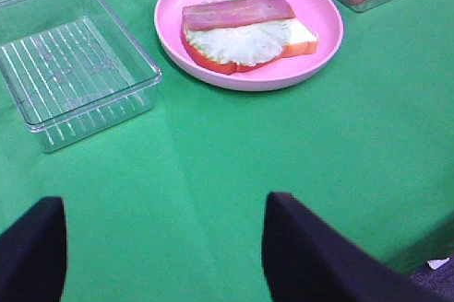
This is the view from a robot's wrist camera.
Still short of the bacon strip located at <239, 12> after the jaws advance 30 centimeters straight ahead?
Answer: Yes
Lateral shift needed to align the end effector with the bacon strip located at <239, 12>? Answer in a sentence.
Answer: Lining my fingers up with the bacon strip located at <239, 12> takes a sideways move of 9.4 centimeters to the right.
